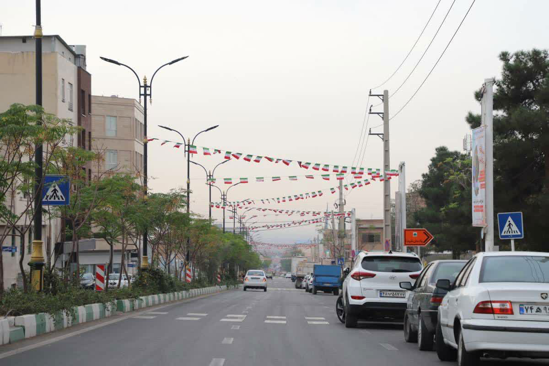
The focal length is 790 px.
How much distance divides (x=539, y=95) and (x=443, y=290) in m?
22.8

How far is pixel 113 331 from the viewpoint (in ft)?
55.4

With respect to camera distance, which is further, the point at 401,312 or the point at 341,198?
the point at 341,198

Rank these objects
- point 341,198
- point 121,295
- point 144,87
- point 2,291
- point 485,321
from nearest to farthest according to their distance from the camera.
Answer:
1. point 485,321
2. point 2,291
3. point 121,295
4. point 144,87
5. point 341,198

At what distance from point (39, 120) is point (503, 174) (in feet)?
77.2

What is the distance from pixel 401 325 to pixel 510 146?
1617 centimetres

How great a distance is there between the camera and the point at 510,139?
34844mm

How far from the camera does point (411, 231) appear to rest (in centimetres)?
3256

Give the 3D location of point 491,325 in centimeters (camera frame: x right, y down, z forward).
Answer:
(248, 163, 909)

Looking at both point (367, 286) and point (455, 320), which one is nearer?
point (455, 320)

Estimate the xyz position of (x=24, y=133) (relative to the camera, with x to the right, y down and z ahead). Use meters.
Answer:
(-5.32, -1.06, 16.89)

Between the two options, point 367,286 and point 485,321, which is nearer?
point 485,321

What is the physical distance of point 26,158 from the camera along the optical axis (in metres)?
48.7

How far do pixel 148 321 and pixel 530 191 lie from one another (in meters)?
21.7

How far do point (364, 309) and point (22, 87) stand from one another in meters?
42.2

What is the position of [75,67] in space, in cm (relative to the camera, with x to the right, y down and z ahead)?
(-1460, -849, 5834)

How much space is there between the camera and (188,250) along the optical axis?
174ft

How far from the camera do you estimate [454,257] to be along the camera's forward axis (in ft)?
201

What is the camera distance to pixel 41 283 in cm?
1900

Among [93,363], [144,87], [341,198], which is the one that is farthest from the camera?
[341,198]

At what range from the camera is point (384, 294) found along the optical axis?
1812 centimetres

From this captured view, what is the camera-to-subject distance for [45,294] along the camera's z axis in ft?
60.3

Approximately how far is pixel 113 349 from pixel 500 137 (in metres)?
26.8
